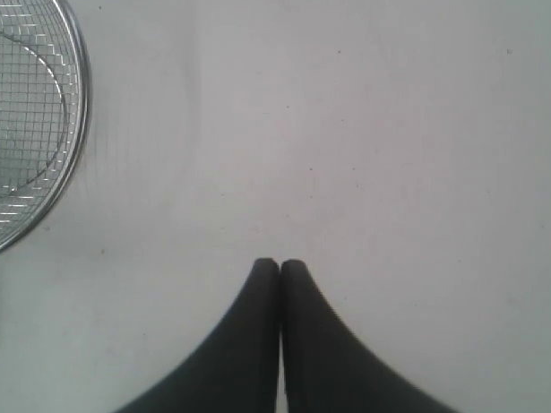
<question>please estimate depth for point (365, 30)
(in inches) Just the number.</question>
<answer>11.2</answer>
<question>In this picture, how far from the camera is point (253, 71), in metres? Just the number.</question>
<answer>0.292</answer>
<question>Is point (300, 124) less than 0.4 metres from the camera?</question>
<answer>Yes</answer>
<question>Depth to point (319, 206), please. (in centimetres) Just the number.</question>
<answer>28.9</answer>
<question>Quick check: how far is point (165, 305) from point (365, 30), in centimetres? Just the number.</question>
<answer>22.5</answer>
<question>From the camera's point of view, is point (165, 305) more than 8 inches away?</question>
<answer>Yes</answer>
